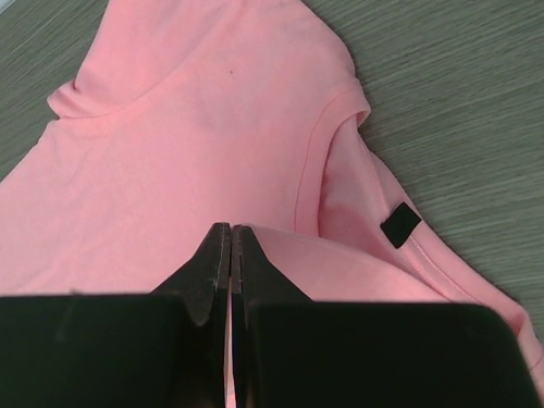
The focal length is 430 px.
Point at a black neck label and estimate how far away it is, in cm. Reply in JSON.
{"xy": [399, 227], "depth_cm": 22.9}
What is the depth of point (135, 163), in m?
0.343
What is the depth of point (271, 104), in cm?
28.0
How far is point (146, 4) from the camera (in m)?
0.315
